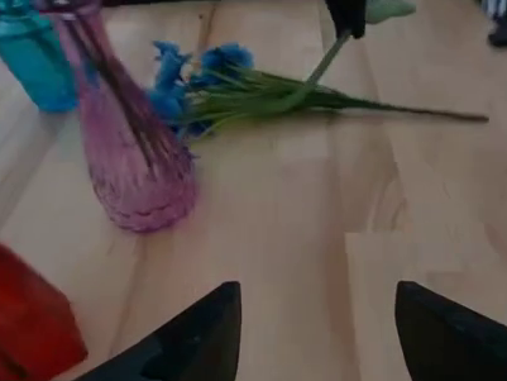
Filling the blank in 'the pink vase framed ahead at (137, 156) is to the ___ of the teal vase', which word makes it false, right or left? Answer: left
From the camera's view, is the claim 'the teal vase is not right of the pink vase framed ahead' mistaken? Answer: no
